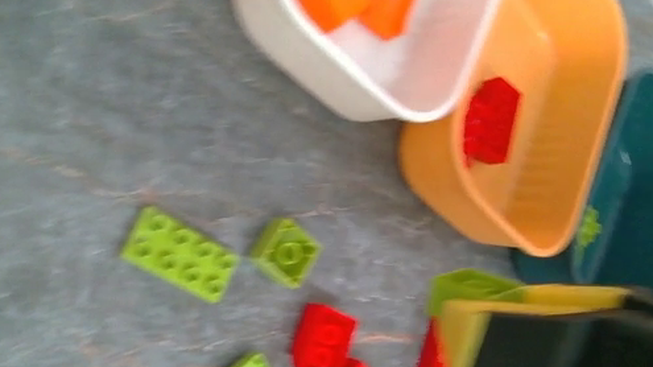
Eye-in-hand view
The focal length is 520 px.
Imagine arms parked at each side of the frame. Which arm, right or left, would need to stretch more to reach the long green brick at pixel (165, 247)? right
Sweeping your gaze up the frame from its lower edge, which would you notice first, the red lego at pixel (326, 330) or the long green brick at pixel (165, 247)? the red lego
If the long green brick at pixel (165, 247) is pushed straight away from the red lego at pixel (326, 330), which way does the long green brick at pixel (165, 247) slide in the image, left or right? left
A scanner reads this picture one horizontal line at a time, beginning with the top line. Which of the red lego at pixel (326, 330) or the long green brick at pixel (165, 247) does it reach first? the long green brick
